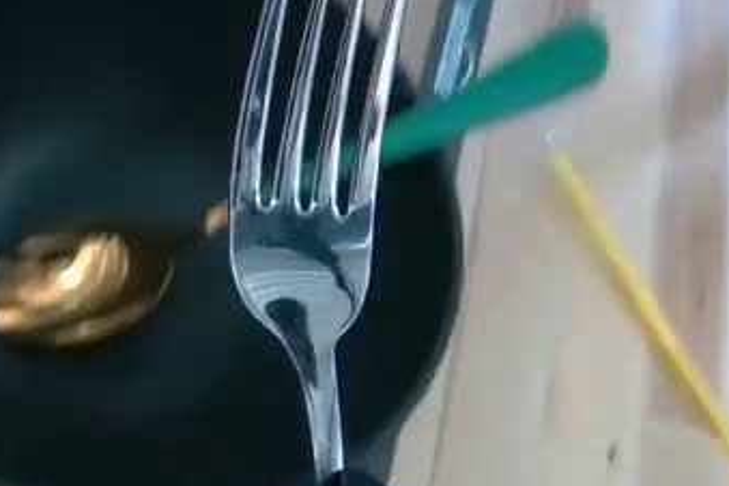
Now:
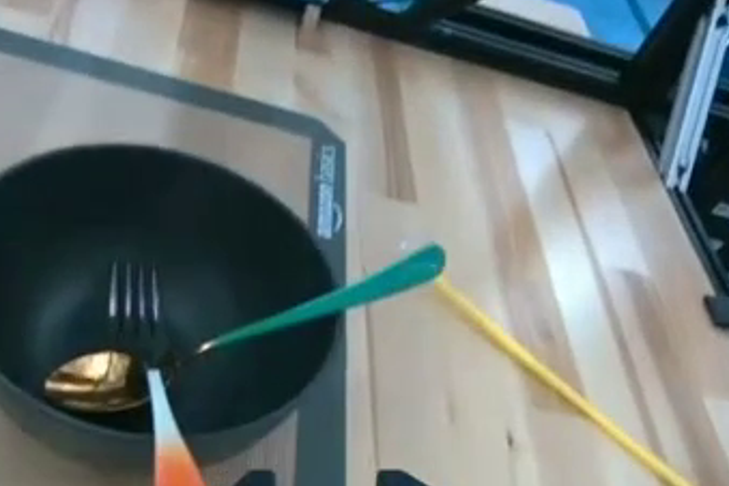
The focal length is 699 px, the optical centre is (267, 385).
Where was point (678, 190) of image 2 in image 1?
out of view
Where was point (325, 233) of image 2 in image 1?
[443, 91]
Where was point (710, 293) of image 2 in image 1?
out of view
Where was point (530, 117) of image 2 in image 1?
out of view
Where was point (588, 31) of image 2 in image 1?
out of view
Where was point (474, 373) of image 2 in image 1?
[592, 347]
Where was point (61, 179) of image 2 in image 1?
out of view
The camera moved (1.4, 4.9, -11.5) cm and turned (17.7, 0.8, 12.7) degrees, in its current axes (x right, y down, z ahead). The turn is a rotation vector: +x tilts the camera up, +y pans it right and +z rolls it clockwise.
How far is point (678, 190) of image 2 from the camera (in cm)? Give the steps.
Same point in image 1: out of view, so can't triangulate
Depth by eye ≈ 57.9 cm
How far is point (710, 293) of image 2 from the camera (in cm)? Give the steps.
Same point in image 1: out of view, so can't triangulate
Depth by eye ≈ 50.2 cm
